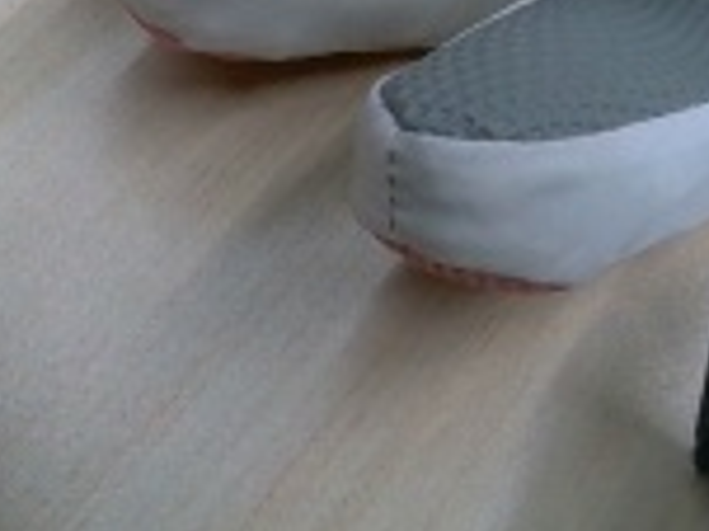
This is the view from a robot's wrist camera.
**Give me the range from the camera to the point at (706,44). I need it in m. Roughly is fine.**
0.10m

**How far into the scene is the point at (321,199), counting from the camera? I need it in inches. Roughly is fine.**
5in

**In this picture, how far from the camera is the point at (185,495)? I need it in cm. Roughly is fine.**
10cm

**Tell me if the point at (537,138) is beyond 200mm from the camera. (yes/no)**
no

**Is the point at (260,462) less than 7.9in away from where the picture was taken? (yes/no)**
yes

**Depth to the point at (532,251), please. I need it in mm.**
93mm

